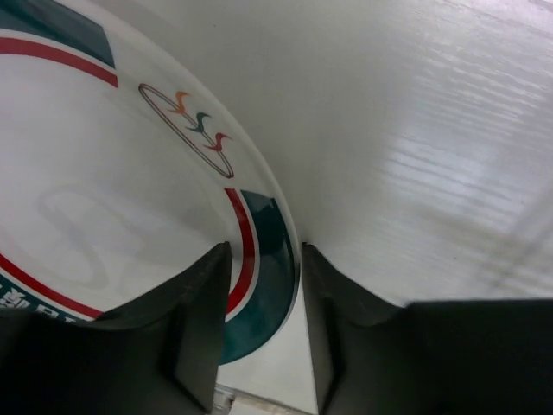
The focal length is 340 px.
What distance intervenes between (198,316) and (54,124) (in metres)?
0.100

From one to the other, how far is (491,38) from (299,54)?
0.053m

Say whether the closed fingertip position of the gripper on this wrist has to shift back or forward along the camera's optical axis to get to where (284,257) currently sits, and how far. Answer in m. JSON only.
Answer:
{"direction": "back", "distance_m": 0.019}

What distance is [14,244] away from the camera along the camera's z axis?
0.608ft

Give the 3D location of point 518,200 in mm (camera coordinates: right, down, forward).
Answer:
(85, -3, 119)

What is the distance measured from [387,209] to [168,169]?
8.7 cm

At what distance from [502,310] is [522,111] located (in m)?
0.094

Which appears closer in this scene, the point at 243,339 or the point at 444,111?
the point at 444,111

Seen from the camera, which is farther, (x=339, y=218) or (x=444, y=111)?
(x=339, y=218)

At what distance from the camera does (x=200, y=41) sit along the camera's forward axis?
10.5cm

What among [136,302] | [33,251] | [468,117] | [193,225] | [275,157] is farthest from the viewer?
[33,251]

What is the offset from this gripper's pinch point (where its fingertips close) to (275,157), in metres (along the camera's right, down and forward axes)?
(0.005, -0.037, -0.023)

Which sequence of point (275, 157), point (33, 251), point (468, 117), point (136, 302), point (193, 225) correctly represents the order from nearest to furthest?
point (136, 302), point (468, 117), point (275, 157), point (193, 225), point (33, 251)

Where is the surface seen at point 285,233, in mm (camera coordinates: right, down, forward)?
(2, 9, 122)

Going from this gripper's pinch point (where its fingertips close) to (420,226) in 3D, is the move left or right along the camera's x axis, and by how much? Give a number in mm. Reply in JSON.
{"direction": "right", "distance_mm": 63}

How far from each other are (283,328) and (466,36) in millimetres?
163

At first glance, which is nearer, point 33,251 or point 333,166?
point 333,166

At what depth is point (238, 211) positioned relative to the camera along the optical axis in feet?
0.430

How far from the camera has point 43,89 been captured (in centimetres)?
12.0

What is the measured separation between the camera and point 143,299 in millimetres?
84

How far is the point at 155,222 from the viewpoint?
157 millimetres

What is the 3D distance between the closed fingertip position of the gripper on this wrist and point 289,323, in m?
0.065

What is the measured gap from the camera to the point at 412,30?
0.093 metres

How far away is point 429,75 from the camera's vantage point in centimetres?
9.9

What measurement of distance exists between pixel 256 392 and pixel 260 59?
23.6 cm

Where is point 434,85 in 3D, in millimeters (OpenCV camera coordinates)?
(46, -37, 101)

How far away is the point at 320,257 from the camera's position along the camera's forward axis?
4.66 inches
